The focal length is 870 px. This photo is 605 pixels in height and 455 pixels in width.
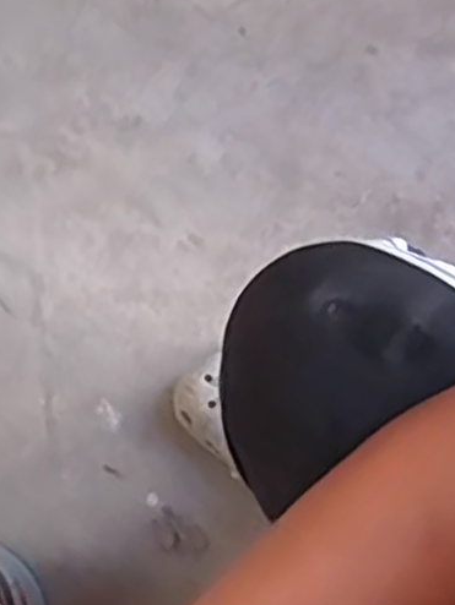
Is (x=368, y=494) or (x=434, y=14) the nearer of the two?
(x=368, y=494)

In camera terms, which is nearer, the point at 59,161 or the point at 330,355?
the point at 330,355

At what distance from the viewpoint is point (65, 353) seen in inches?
32.70

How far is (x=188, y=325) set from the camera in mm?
855

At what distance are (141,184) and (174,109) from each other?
0.093 m

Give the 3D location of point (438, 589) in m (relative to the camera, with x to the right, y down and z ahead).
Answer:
(0.073, 0.100, 0.305)

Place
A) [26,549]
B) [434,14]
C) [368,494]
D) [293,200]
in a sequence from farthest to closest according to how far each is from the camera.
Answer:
[434,14]
[293,200]
[26,549]
[368,494]

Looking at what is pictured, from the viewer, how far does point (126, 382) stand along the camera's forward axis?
0.829m

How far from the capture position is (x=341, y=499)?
0.307 meters

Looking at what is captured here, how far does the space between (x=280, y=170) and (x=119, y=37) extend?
232 millimetres

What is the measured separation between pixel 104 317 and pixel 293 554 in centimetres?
57.2

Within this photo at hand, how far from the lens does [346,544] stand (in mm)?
301

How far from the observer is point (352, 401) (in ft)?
1.212

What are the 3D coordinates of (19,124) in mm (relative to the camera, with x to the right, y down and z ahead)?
(-219, -187, 908)

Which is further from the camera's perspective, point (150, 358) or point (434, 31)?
point (434, 31)

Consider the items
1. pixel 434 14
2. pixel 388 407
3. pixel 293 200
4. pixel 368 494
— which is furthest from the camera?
pixel 434 14

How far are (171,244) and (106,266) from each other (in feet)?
0.227

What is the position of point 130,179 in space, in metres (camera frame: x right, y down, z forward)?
(-0.100, -0.127, 0.898)

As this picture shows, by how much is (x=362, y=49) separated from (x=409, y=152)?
13.2cm

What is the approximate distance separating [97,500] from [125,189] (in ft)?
1.036

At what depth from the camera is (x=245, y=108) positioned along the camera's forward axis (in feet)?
3.053

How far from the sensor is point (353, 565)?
0.984 ft

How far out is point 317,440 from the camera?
1.231 feet
